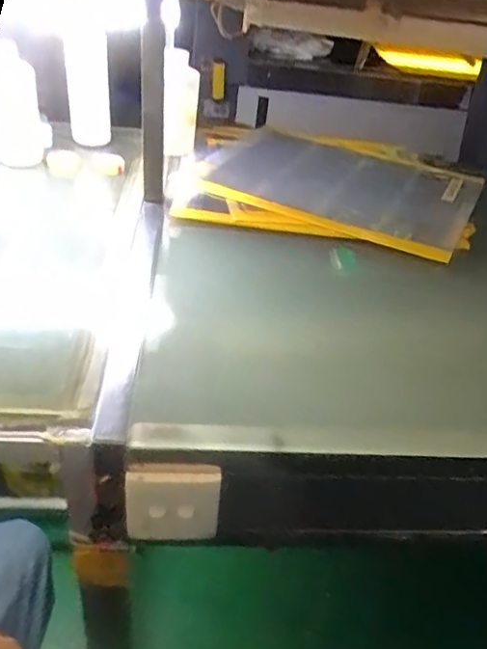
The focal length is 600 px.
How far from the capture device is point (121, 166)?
0.947 metres

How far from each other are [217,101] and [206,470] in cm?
139.0

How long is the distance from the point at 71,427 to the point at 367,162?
72.4cm

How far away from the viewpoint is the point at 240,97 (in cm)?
168.1

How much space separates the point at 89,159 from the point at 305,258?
0.402m

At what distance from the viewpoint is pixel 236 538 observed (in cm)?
60.8

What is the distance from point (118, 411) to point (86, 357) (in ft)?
0.292

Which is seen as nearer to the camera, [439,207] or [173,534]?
[173,534]

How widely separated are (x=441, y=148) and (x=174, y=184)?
1.359 m

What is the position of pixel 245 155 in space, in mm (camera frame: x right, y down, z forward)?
(4, -293, 1053)

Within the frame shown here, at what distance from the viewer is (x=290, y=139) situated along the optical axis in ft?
3.708

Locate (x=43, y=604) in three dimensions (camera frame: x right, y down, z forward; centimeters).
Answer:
(-24.0, 33.7, 71.3)

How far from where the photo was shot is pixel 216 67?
5.386 feet

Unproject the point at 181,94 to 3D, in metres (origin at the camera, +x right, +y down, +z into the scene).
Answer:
(-0.097, -0.360, 0.957)

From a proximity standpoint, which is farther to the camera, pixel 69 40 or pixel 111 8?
pixel 69 40

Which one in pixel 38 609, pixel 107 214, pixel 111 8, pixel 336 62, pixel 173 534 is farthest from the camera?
pixel 336 62

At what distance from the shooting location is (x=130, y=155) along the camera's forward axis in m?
1.032

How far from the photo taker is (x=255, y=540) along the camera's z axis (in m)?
0.613

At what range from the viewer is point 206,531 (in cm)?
57.0

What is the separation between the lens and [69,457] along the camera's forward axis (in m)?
0.538

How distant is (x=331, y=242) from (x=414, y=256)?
0.120 metres

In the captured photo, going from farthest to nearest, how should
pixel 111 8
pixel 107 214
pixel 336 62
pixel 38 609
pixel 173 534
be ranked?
pixel 336 62 → pixel 107 214 → pixel 111 8 → pixel 38 609 → pixel 173 534

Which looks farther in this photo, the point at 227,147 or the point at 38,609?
the point at 227,147
